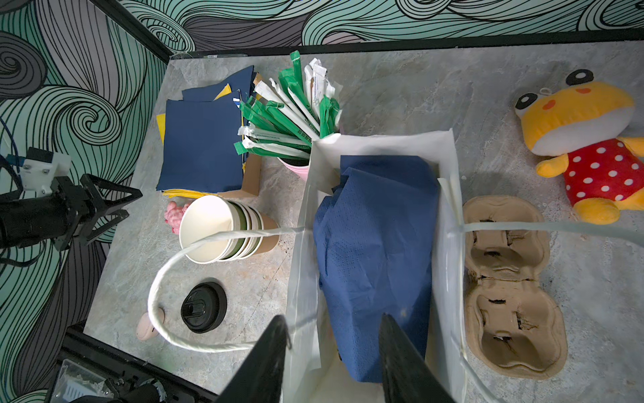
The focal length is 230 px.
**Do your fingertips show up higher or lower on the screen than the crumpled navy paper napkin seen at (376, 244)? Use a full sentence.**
In the image, the fingertips appear lower than the crumpled navy paper napkin seen at (376, 244).

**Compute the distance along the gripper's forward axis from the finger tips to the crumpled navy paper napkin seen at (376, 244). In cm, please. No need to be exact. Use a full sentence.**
The forward distance from the fingertips along the approach axis to the crumpled navy paper napkin seen at (376, 244) is 8 centimetres.

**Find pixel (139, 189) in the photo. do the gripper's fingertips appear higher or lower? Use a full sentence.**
In the photo, the gripper's fingertips appear lower than pixel (139, 189).

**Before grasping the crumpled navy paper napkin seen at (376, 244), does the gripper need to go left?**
no

